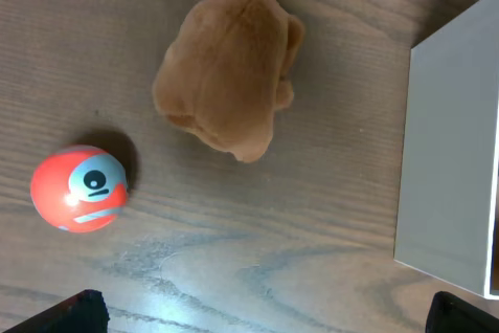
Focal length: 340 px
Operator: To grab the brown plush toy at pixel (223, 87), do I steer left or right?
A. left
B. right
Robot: A
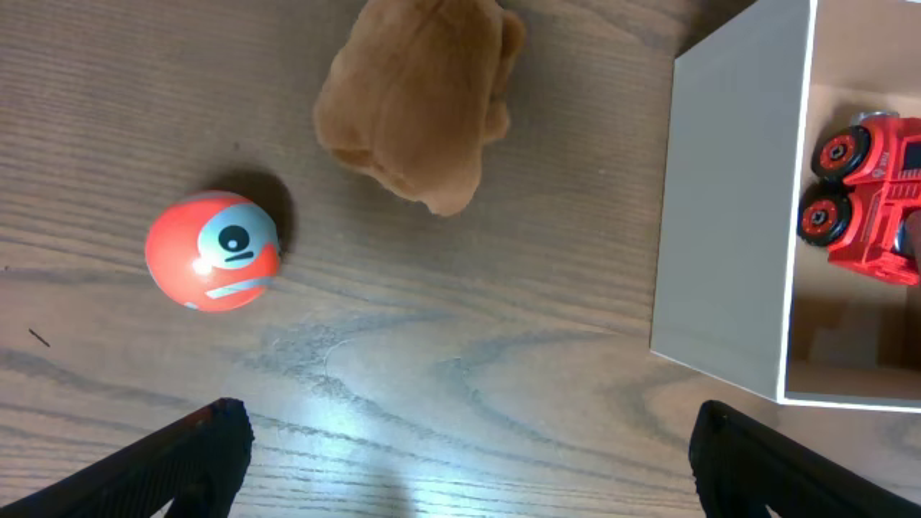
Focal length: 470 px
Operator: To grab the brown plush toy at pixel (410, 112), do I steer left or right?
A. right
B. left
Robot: B
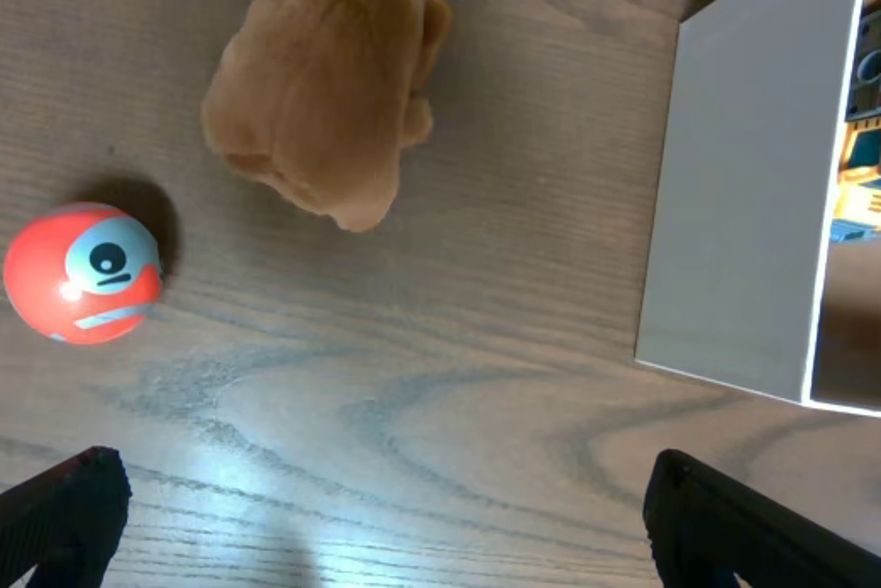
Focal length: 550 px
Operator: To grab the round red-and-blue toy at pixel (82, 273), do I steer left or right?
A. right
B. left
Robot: B
